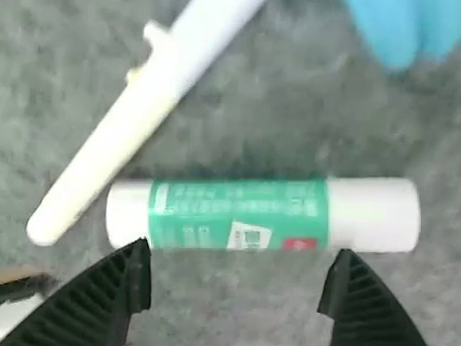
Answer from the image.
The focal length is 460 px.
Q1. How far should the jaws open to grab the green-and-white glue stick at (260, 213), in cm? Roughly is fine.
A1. Roughly 2 cm

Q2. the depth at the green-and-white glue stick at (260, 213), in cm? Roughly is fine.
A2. Roughly 14 cm

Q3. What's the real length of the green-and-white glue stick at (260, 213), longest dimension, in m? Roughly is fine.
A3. Roughly 0.09 m

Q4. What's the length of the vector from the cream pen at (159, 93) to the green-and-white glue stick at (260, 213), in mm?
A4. Roughly 47 mm

